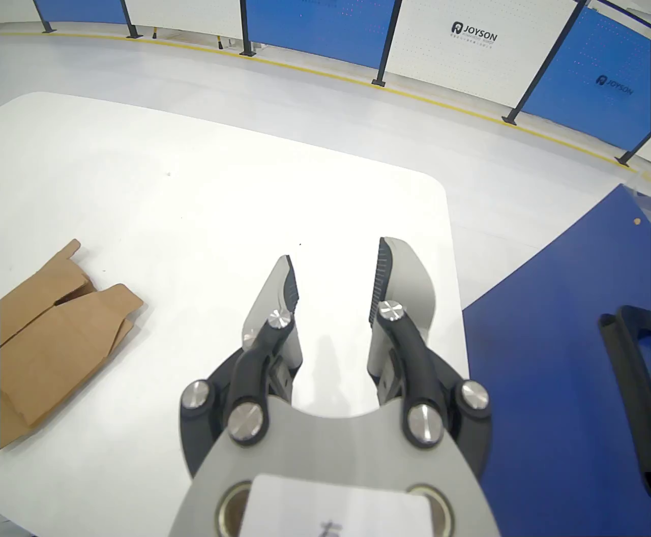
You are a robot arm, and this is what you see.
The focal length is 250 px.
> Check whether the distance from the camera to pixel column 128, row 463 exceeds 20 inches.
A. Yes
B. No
B
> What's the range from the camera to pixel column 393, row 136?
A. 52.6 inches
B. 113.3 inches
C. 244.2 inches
A
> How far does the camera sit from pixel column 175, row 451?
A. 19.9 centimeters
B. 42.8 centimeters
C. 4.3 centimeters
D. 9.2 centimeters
A
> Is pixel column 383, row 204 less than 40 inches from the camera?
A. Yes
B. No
A
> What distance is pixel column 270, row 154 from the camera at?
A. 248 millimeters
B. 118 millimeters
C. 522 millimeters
C
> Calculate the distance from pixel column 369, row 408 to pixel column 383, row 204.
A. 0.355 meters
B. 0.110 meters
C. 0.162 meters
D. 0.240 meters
A
